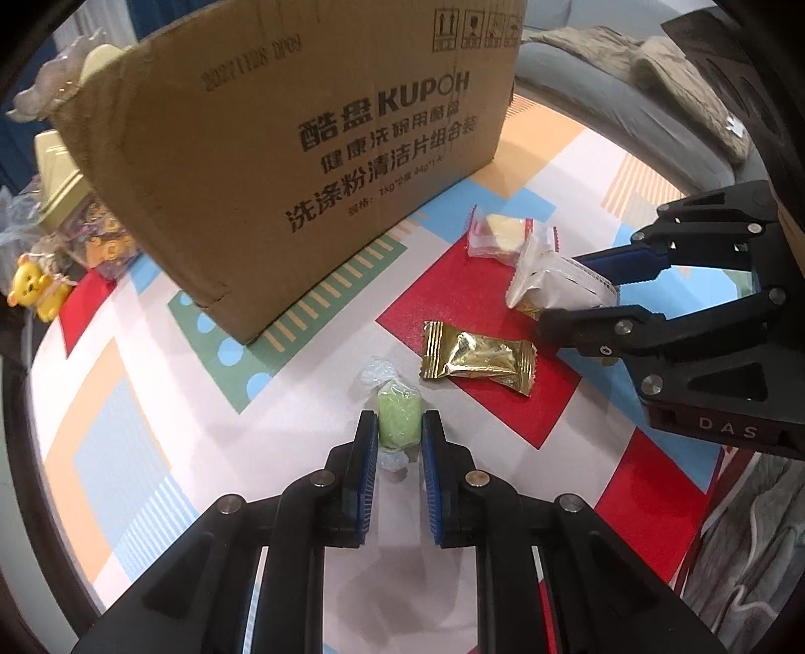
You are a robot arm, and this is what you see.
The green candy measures 0.7 in across.
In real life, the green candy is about 1.1 in long.
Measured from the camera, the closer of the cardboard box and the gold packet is the cardboard box.
